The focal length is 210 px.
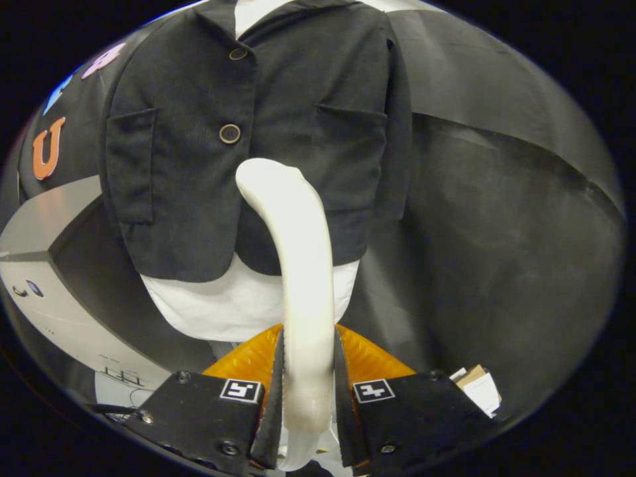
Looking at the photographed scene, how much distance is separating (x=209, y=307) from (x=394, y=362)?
0.928ft

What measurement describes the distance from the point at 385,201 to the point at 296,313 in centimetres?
25.0

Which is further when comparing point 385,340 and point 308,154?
point 385,340

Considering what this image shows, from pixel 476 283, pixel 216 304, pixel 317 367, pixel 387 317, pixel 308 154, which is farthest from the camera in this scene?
pixel 387 317

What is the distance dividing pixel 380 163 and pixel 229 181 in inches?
7.37

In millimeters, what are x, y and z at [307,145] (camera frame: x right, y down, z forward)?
(-11, -117, 213)

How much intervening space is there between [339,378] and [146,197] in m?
0.261

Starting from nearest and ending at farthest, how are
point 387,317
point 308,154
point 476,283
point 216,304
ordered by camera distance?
point 308,154 < point 216,304 < point 476,283 < point 387,317

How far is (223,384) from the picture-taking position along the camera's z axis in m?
0.058

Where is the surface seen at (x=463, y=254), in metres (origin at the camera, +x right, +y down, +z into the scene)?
(0.372, 0.043, 0.451)

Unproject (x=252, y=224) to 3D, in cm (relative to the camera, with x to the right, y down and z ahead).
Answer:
(-7.6, -1.9, 23.9)

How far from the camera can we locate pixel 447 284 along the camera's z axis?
0.511 meters

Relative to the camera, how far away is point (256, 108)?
0.176 m

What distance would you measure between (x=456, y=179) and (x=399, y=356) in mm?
784

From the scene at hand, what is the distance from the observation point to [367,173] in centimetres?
24.8

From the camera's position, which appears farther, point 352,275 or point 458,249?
point 458,249

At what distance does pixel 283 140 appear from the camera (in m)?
0.202

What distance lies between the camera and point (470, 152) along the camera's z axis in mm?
361

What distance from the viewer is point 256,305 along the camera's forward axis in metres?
0.298

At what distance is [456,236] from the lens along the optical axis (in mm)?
460

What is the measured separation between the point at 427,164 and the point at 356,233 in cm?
37.5

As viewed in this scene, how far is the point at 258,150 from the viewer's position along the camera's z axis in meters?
0.201
